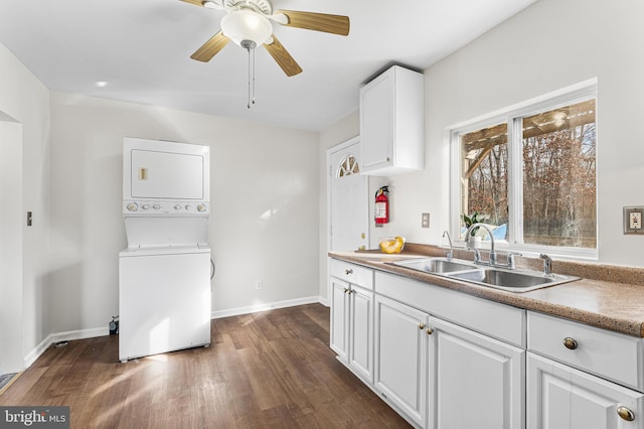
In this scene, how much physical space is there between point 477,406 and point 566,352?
1.60 ft

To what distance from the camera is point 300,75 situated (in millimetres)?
2588

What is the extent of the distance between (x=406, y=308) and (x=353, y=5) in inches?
69.7

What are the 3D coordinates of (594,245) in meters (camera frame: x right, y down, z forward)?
(1.42, 0.16, 1.57)

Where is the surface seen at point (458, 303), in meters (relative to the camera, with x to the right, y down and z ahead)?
(0.63, 0.41, 1.40)

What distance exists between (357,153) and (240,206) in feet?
5.13

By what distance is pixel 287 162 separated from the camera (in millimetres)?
4023

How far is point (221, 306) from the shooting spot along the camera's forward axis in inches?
141

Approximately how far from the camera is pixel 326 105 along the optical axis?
3.24 m

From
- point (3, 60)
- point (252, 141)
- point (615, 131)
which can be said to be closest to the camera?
point (615, 131)

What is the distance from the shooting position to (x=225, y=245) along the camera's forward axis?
3629 mm

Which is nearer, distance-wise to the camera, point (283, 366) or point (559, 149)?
point (559, 149)

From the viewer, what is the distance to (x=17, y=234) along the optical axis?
234 cm

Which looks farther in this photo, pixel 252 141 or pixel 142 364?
pixel 252 141

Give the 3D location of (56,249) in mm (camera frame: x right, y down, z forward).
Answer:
(-2574, 337, 2920)

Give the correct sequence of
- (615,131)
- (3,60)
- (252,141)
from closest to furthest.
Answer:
(615,131) → (3,60) → (252,141)

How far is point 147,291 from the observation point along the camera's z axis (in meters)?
2.58

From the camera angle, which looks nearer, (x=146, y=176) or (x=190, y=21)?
(x=190, y=21)

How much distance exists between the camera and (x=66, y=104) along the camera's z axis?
2.96m

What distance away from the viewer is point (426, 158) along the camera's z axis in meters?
2.43

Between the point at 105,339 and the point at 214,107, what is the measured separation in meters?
2.62

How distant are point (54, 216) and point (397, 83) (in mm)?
3393

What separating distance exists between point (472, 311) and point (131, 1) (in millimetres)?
2418
